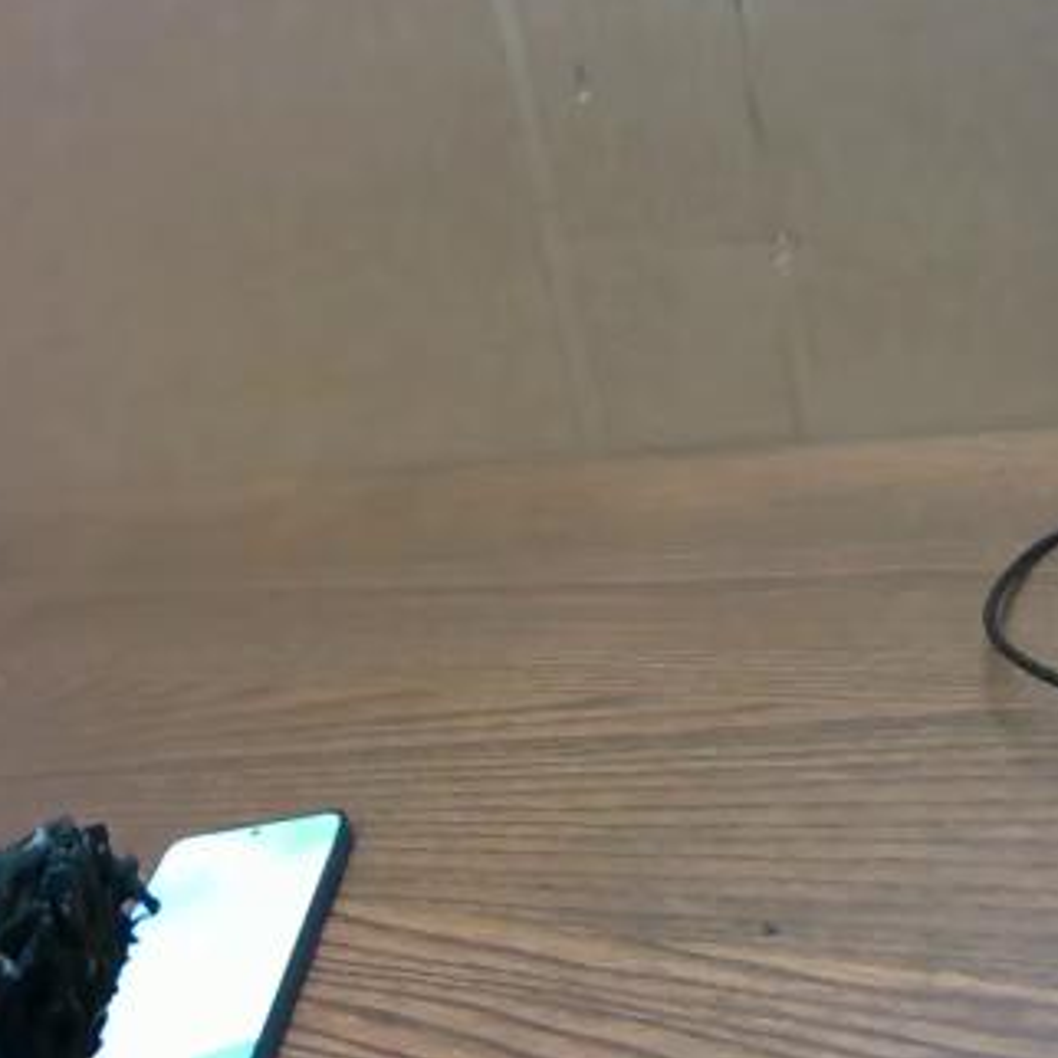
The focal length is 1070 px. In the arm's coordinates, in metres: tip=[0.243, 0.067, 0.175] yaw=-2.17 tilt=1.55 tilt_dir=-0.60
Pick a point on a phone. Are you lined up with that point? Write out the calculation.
Phone: at (244, 878)
Going straight down, the gripper lands: below the picture
Offset right in the picture ≈ -0.189 m
Offset up in the picture ≈ 0.214 m
Picture right, in the arm's axes = (cos(yaw), sin(yaw)) = (cos(-2.17), sin(-2.17)) = (-0.564, -0.826)
Picture up, in the arm's axes = (-sin(yaw), cos(yaw)) = (0.826, -0.564)
Move = offset right × picture right + offset up × picture up = -0.189 × (-0.564, -0.826) + 0.214 × (0.826, -0.564) = (0.283, 0.035) m
New position = tip + move = (0.243, 0.067) + (0.283, 0.035) = (0.526, 0.102) m
Distance to move = √(0.283² + 0.035²) = 0.285 m
Lined up (within 0.02 m)? 0.285 ≥ 0.02, so no
